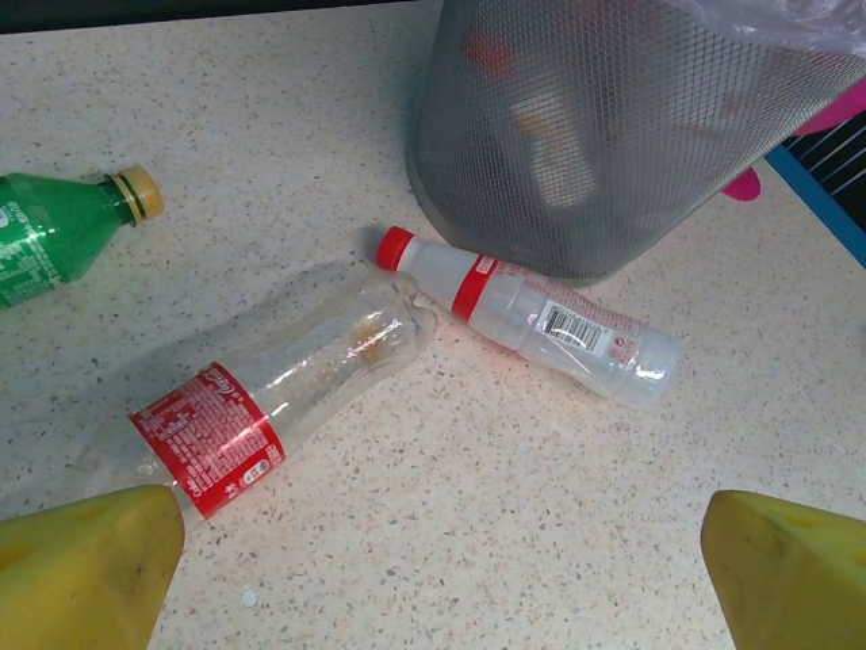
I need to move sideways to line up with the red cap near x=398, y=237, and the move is 3 cm left.
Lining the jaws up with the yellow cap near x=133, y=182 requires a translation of 18 cm left and 1 cm up.
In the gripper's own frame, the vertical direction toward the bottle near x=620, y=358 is down.
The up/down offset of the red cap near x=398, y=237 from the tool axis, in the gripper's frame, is 4 cm down.
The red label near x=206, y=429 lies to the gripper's left.
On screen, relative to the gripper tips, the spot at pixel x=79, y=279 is higher.
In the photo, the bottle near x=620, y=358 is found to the right of the gripper.
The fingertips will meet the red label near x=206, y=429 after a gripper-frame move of 10 cm left, 7 cm down and 12 cm forward.
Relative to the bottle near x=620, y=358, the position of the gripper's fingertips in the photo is lower.
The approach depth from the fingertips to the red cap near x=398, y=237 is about 27 cm.
